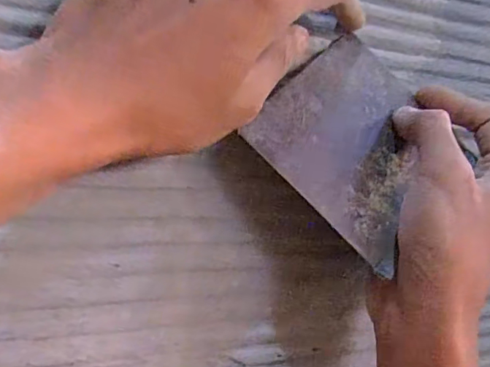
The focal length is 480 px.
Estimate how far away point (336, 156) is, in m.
0.249
